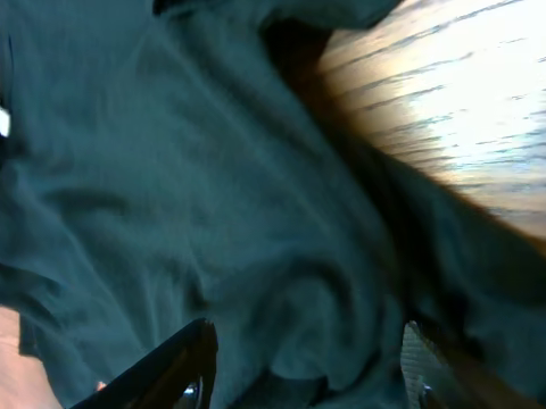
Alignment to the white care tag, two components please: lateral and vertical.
left by 27.3 cm / up by 0.9 cm
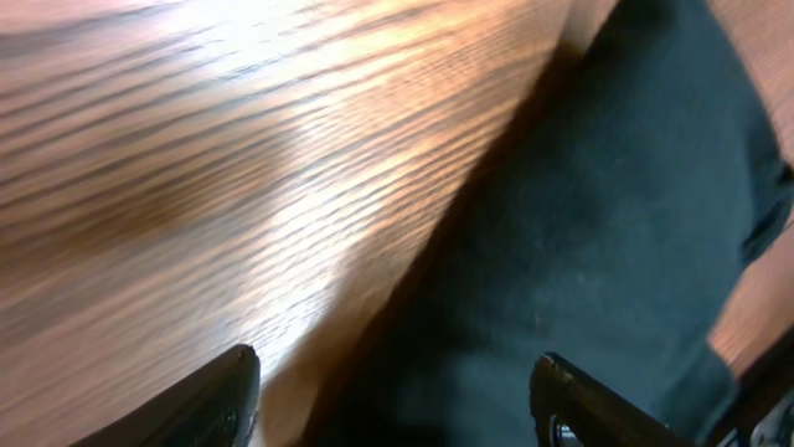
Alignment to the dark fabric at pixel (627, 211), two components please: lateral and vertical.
right by 7.9 cm / up by 1.6 cm
